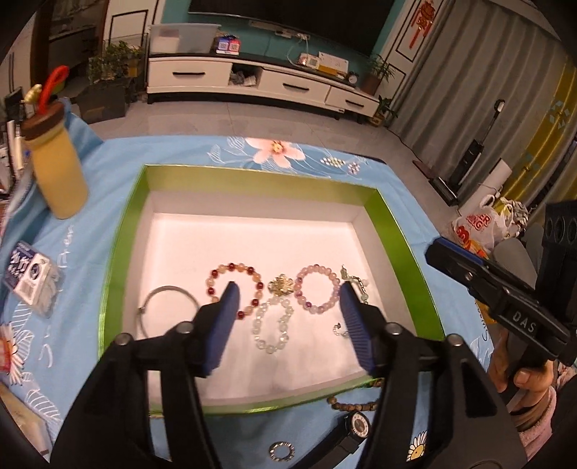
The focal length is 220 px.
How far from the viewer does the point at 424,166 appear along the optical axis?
6.420 ft

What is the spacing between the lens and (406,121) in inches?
84.34

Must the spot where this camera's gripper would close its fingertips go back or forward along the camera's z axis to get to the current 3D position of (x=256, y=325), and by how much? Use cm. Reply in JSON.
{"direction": "forward", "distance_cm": 6.3}

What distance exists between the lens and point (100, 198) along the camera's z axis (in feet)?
0.700

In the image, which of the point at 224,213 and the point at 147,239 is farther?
the point at 224,213

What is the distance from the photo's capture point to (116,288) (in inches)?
4.74

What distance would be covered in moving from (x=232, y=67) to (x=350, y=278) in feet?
5.699

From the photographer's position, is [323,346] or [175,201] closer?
[323,346]

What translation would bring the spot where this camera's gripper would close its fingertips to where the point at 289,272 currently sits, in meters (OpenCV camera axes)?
(0.002, 0.013, 0.111)

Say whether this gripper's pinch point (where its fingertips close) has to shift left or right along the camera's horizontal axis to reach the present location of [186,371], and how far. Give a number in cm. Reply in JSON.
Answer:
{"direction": "left", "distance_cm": 3.1}

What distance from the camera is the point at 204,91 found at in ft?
4.318

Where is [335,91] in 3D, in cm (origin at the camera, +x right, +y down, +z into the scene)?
(40.9, -119.4, 163.6)

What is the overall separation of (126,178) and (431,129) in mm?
2608

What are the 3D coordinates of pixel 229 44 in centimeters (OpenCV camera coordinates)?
(-42.2, -131.6, 113.2)

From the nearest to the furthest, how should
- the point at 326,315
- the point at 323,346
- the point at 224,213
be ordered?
the point at 323,346, the point at 326,315, the point at 224,213

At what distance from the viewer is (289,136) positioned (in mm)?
1408

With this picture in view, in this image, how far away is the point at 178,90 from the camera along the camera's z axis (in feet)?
4.010

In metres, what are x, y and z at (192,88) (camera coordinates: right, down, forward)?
(-0.689, -1.014, 1.258)

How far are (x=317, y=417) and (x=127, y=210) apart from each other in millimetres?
248

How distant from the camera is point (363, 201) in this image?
0.286 meters

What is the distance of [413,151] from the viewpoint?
2.140 meters

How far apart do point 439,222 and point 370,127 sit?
1345 mm

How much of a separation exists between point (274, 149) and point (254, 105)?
1.485 metres

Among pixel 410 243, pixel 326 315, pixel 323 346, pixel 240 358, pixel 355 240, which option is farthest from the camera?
pixel 410 243

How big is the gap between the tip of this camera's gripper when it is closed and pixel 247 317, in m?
0.090

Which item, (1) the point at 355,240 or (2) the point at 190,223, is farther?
(1) the point at 355,240

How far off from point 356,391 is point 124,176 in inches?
15.51
